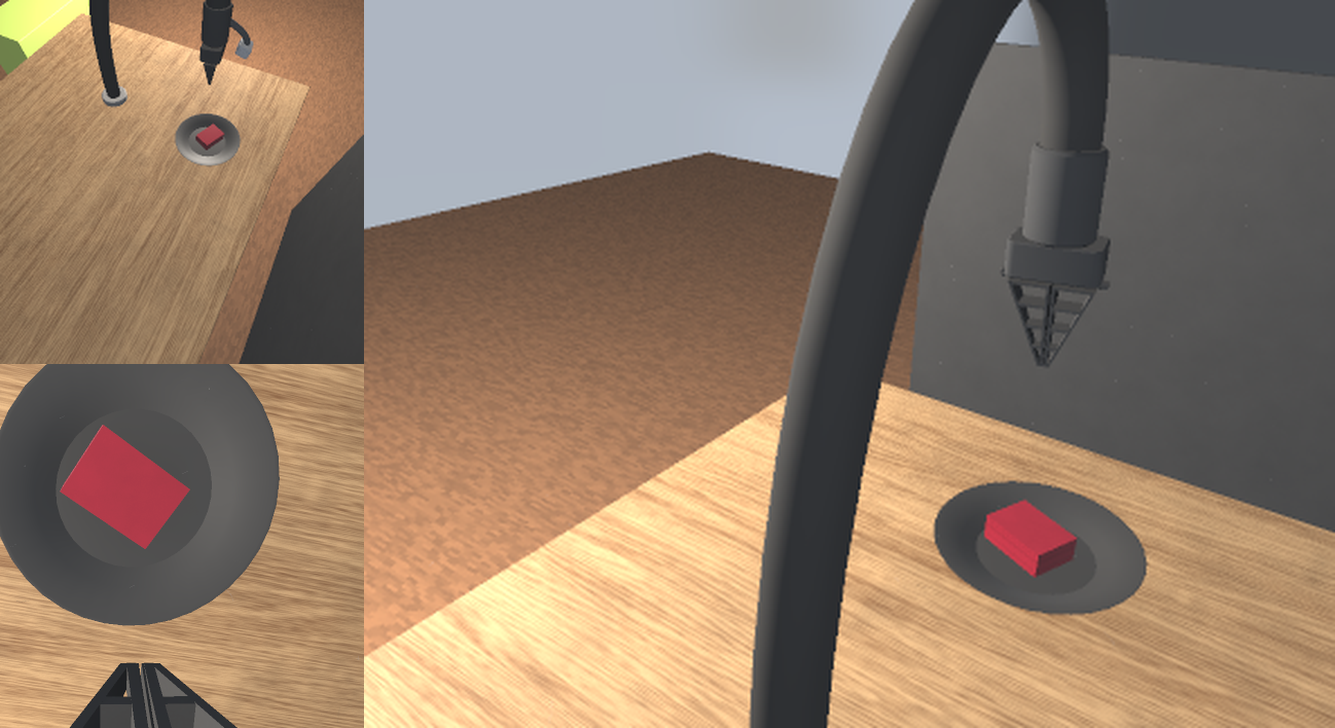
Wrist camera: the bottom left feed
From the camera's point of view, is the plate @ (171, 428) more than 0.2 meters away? Yes
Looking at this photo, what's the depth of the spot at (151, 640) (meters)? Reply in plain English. The spot at (151, 640) is at a depth of 0.353 meters.
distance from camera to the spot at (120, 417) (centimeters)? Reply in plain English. In camera coordinates, the spot at (120, 417) has a depth of 29.1 centimeters.
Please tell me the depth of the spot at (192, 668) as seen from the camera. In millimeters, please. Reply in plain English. The distance from the camera to the spot at (192, 668) is 370 millimeters.
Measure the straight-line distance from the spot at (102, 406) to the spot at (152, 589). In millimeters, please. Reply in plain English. The spot at (102, 406) and the spot at (152, 589) are 145 millimeters apart.
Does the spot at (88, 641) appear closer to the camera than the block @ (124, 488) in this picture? No
